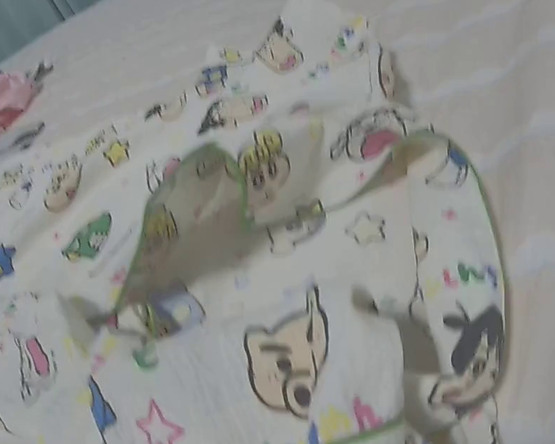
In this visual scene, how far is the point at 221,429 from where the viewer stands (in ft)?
0.449

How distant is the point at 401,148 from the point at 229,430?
0.576ft

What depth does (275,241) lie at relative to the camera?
22.8 cm

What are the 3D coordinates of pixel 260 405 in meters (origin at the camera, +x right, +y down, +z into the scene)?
(-0.009, 0.072, 0.135)

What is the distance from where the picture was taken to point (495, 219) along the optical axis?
0.539 ft

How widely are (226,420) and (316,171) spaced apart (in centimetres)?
15.6

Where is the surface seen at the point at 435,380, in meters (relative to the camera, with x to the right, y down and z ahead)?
(0.059, 0.060, 0.122)

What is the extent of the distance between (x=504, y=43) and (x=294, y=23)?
16.7 centimetres

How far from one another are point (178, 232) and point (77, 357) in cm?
9.8

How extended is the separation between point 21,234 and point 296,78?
0.279 metres

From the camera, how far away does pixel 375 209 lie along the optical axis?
21.3cm

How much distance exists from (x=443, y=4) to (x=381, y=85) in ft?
0.574

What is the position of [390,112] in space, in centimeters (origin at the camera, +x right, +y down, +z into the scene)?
(6.5, -6.7, 21.3)

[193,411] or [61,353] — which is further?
[61,353]

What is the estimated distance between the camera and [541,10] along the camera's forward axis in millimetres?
215

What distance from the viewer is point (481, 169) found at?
0.632 ft

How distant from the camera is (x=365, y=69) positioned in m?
0.231

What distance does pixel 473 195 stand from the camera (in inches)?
6.45

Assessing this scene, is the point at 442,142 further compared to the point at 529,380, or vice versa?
the point at 442,142

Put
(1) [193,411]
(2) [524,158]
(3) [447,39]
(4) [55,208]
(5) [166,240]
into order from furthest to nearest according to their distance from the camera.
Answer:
(4) [55,208] → (3) [447,39] → (5) [166,240] → (2) [524,158] → (1) [193,411]

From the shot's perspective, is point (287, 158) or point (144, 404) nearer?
point (144, 404)

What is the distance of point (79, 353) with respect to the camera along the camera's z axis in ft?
0.675

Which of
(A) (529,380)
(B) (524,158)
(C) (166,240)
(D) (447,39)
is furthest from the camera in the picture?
(D) (447,39)
